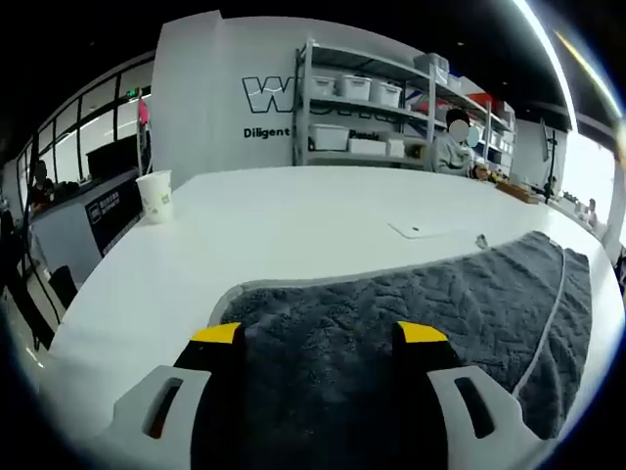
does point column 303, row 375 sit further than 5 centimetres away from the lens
Yes.
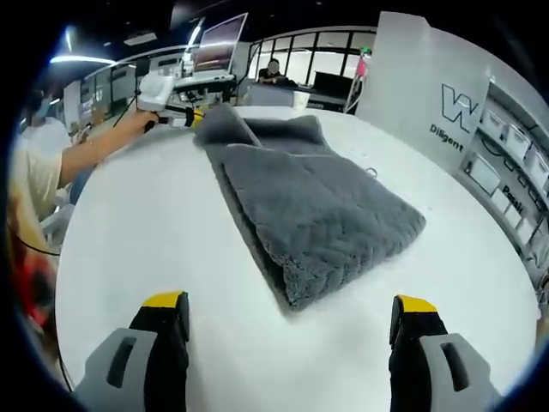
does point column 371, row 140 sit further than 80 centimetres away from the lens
No.
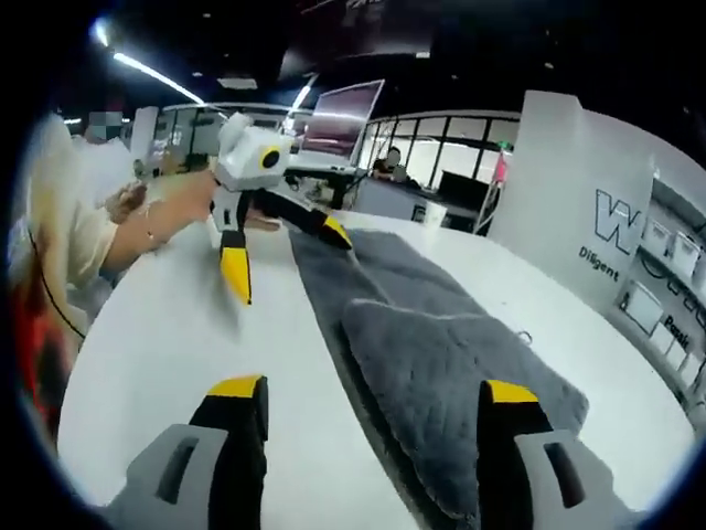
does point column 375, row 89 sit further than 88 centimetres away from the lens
No.
